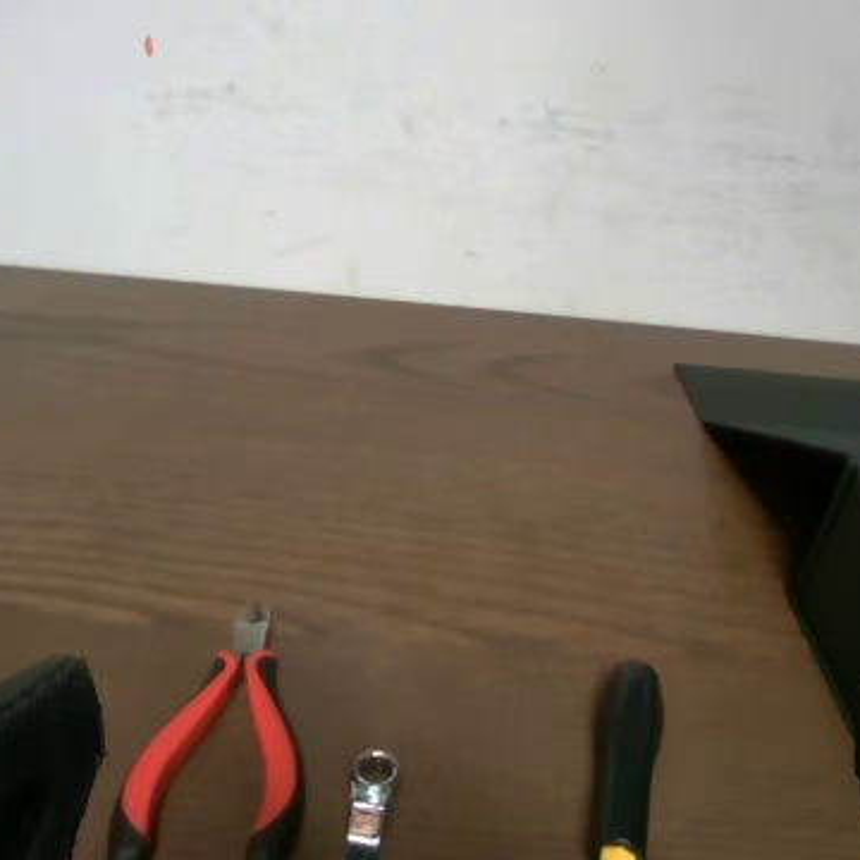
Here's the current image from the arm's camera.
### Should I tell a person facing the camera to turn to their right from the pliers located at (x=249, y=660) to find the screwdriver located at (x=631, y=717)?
no

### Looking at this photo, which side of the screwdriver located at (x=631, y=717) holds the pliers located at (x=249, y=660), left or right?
left

